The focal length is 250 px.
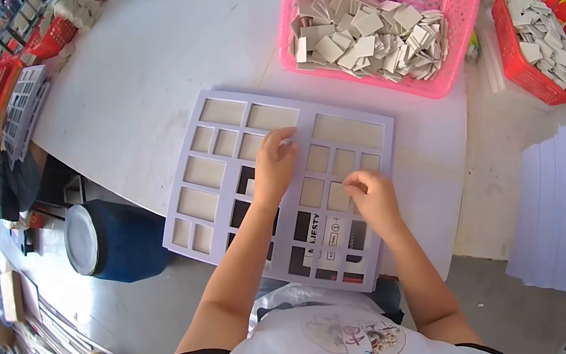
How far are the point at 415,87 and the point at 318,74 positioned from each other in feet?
0.719

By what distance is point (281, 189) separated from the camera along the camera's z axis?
1.345ft

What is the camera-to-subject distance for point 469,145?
50.1 centimetres

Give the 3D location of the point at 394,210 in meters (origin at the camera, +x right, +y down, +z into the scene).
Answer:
(0.172, 0.055, 0.366)

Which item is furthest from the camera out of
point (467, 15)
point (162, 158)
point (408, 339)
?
point (162, 158)

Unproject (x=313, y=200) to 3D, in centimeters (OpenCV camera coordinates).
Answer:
(5.6, 4.4, 46.2)

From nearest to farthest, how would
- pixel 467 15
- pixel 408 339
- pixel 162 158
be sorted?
pixel 408 339 < pixel 467 15 < pixel 162 158

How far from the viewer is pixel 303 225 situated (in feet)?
1.521

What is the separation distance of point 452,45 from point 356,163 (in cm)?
35.2

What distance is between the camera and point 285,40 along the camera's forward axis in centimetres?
47.0

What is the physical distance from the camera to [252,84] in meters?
0.559

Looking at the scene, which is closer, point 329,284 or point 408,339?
point 408,339

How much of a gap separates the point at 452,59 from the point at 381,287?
524mm

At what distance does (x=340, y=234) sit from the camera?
449 millimetres

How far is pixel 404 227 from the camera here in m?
0.359

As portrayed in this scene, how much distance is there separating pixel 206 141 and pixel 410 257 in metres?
0.441

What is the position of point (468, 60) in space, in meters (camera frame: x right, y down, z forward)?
(0.508, -0.333, 0.510)

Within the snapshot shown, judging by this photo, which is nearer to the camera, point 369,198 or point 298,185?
point 369,198

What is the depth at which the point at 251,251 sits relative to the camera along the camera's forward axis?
1.255 feet

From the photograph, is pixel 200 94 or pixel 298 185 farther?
pixel 200 94

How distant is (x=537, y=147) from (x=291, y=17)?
2.206 ft

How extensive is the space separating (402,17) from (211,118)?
467mm

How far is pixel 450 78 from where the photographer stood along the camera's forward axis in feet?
1.410
